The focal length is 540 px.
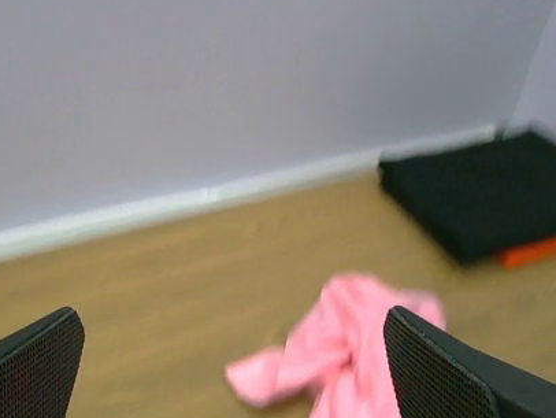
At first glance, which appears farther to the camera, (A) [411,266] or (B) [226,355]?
(A) [411,266]

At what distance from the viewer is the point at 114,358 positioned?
1.735ft

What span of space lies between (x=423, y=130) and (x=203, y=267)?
0.47m

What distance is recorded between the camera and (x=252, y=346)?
554 millimetres

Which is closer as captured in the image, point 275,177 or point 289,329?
point 289,329

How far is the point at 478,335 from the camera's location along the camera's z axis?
0.59m

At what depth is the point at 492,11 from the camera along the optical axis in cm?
82.6

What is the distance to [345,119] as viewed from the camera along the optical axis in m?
0.82

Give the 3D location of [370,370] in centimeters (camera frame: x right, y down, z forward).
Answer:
(8.6, 15.0, 49.0)

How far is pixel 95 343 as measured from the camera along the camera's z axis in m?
0.54

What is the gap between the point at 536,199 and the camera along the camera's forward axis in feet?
2.40

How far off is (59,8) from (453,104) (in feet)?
2.03

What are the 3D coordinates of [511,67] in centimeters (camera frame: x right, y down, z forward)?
(38.3, -23.0, 91.5)

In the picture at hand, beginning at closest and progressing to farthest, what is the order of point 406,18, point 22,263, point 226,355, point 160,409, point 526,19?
point 160,409 → point 226,355 → point 22,263 → point 406,18 → point 526,19

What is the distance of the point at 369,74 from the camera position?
788mm

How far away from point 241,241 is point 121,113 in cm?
21.6

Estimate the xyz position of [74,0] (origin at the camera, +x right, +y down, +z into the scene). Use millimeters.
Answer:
(-210, -214, 560)

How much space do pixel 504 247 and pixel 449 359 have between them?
607 mm

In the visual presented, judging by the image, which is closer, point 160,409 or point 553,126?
point 160,409

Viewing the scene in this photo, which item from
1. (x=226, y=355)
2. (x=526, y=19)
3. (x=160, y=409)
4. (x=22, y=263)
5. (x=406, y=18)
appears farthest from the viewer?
(x=526, y=19)

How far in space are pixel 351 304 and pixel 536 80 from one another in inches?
22.64

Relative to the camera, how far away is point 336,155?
2.785 feet

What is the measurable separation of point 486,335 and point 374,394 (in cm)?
18.3
